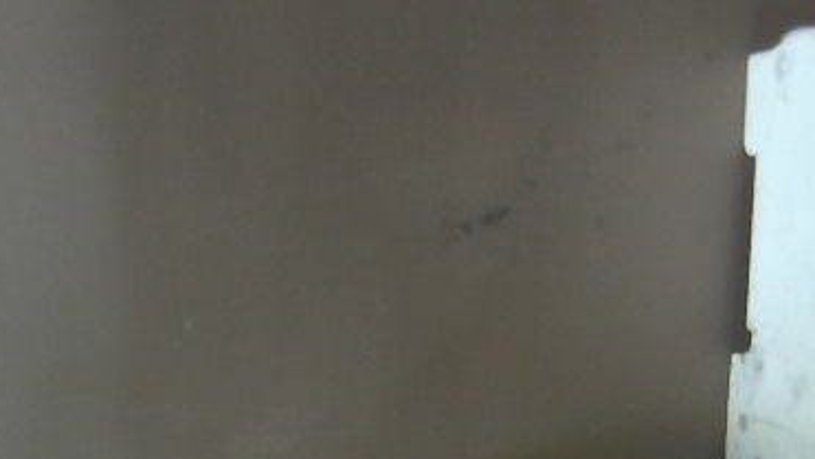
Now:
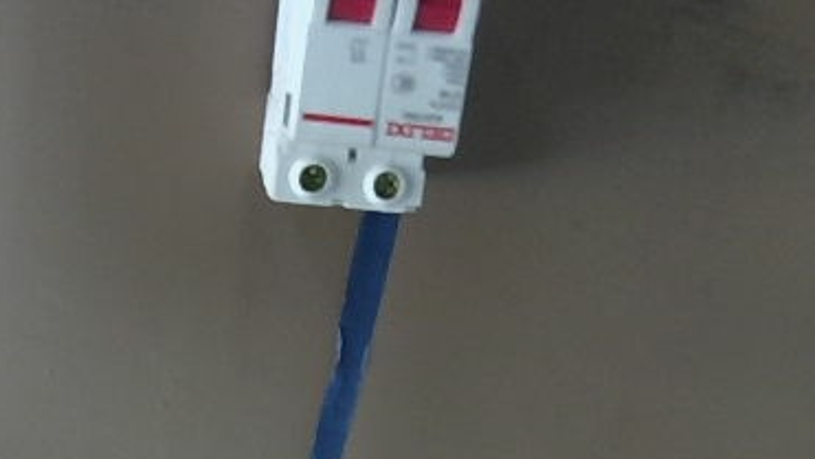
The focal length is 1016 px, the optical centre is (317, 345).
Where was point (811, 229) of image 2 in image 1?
out of view
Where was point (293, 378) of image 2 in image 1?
out of view
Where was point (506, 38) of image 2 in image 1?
out of view
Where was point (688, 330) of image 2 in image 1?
out of view
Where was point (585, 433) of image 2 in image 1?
out of view
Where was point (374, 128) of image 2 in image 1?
out of view
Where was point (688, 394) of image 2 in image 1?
out of view
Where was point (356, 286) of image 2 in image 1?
out of view
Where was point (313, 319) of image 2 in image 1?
out of view
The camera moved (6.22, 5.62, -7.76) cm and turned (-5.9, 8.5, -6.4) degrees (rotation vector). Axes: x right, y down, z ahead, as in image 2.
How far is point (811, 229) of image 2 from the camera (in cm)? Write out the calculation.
In image 1: out of view, so can't triangulate
Estimated depth ≈ 30.5 cm
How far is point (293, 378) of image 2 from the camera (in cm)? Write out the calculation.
In image 1: out of view, so can't triangulate
Estimated depth ≈ 29.9 cm
